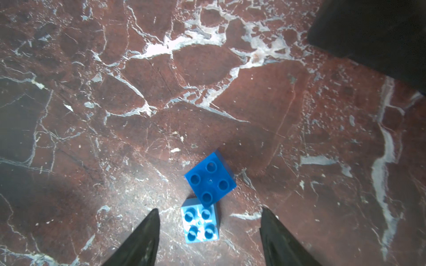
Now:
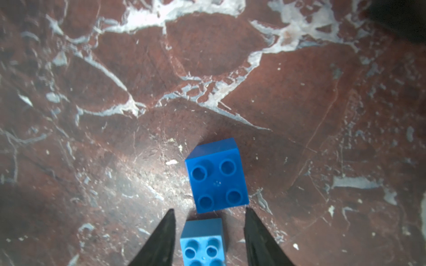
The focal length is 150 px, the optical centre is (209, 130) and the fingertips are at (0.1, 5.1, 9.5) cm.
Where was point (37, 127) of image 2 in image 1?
[74, 127]
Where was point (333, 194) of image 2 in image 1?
[302, 171]
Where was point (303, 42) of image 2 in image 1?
[267, 60]
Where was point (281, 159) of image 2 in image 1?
[259, 144]
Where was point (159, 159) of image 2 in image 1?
[165, 148]
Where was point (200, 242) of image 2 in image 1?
[197, 210]
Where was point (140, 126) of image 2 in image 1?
[152, 123]
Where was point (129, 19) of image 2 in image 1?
[148, 50]
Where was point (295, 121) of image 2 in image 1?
[266, 114]
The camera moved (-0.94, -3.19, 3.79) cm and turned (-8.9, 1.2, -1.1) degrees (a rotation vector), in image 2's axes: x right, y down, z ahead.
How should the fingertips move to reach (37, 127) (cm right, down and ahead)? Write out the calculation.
Match in image 1: (74, 127)
Lens distortion: small
Corrected for the turn = (74, 127) rotated by (8.9, -1.2, 1.1) degrees = (66, 100)
Disparity in x = 66 - 37 = 29 px
Pixels from centre = 66 - 209 = -143 px
Depth = (focal length * move right - pixels from centre * move ahead) / disparity = (150 * (-0.94) - (-143) * 3.79) / 29 = (-141 - (-541.97)) / 29 = 400.97 / 29 = 13.8 cm
Right of the camera = (x - centre x) * depth / focal length = (37 - 209) * 13.8 / 150 = -15.8 cm
Down from the camera = (y - centre y) * depth / focal length = (127 - 130) * 13.8 / 150 = -0.3 cm
From the fingertips = (right, down, depth) - fingertips = (-15.8, -0.3, 13.8) - (0.1, 5.1, 9.5) = (-15.9, -5.4, 4.3) cm
Is that point where the fingertips would close? no
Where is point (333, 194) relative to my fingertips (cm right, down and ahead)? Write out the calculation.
Match in image 1: (302, 171)
Lens distortion: small
Corrected for the turn = (302, 171) rotated by (8.9, -1.2, 1.1) degrees = (294, 148)
Disparity in y = 148 - 194 = -46 px
Pixels from centre = 148 - 130 = 18 px
Depth = (focal length * move down - pixels from centre * move ahead) / disparity = (150 * (-3.19) - 18 * 3.79) / (-46) = (-478.5 - 68.22) / (-46) = -546.72 / (-46) = 11.9 cm
Right of the camera ≈ 9.9 cm
Down from the camera ≈ 4.8 cm
From the fingertips = (right, down, depth) - fingertips = (9.9, 4.8, 11.9) - (0.1, 5.1, 9.5) = (9.8, -0.3, 2.4) cm
Is that point where the fingertips would close? no
